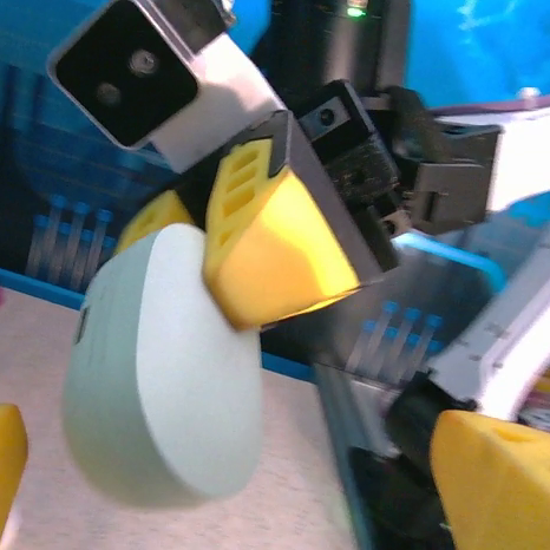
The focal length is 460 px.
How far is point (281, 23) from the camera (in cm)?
21.1
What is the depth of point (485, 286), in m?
0.693
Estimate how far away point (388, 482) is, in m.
0.428
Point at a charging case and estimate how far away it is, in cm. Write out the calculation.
Pixel: (162, 373)
Edges: (162, 230), (162, 508)
Size in pixels = 508 - 230 = 278 px
Real size ≈ 5.1 cm
Depth = focal length · real size / size in pixels = 460 · 5.1 / 278 = 8.4 cm
